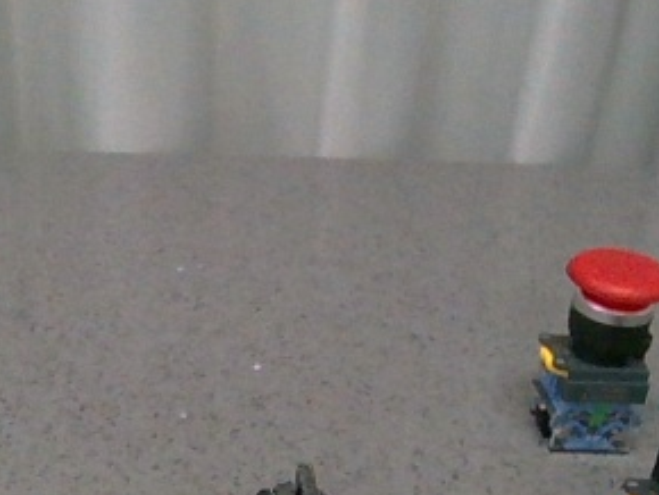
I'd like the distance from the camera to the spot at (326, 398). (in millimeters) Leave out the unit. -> 394
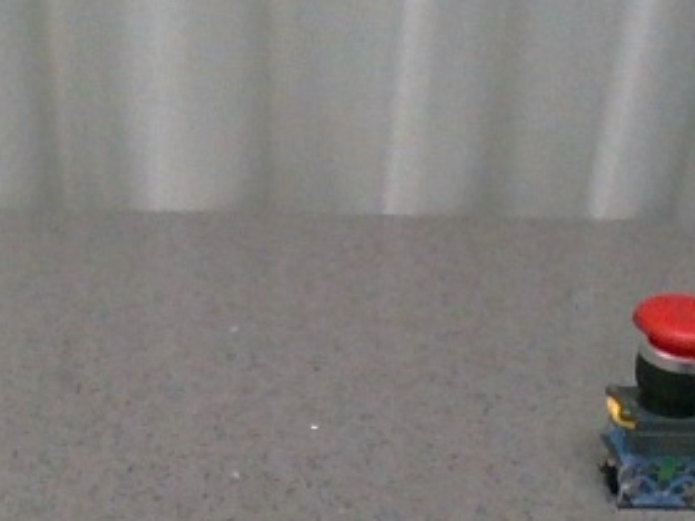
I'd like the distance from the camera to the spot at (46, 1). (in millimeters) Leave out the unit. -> 656
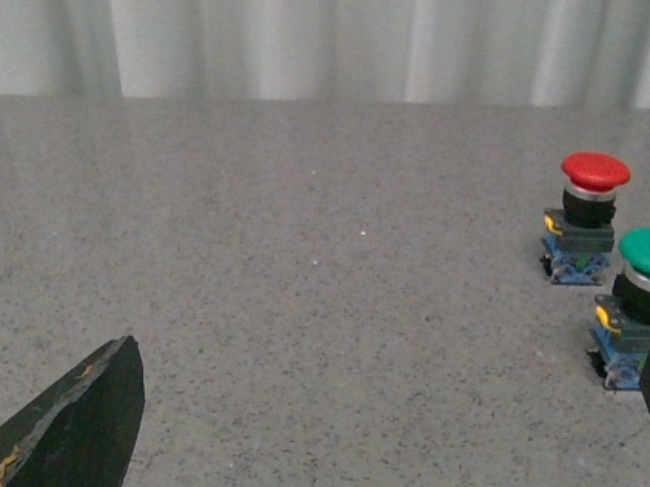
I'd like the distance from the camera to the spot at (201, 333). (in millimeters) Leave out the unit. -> 339
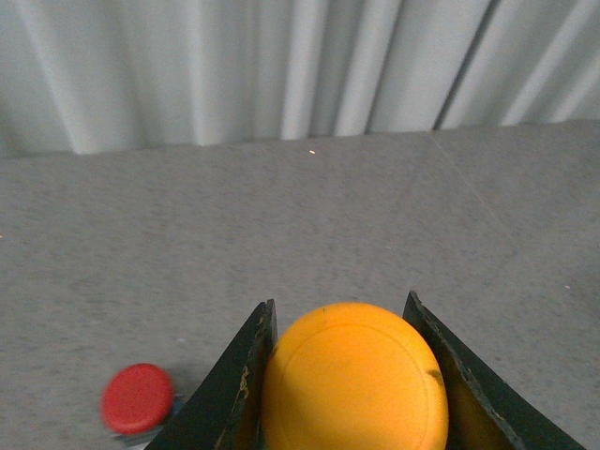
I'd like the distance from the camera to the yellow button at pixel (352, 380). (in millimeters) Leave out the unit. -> 73
